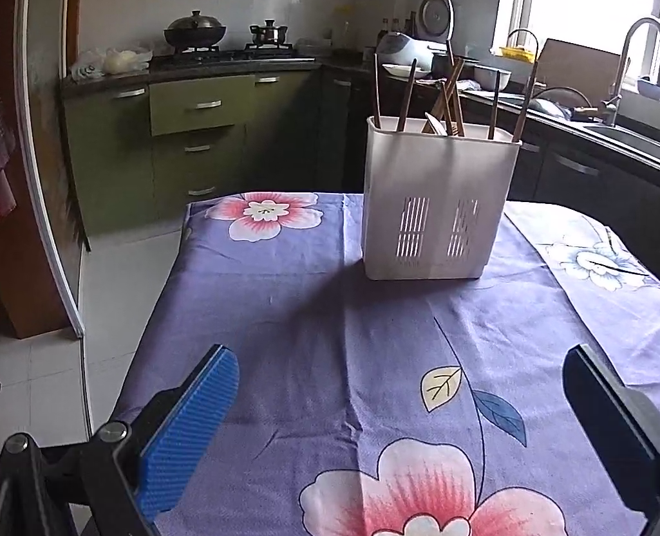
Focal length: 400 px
white slotted utensil holder (x, y) = 439,202
depth reading for pixel 295,367 = 31 centimeters
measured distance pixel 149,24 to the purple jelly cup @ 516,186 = purple jelly cup not found
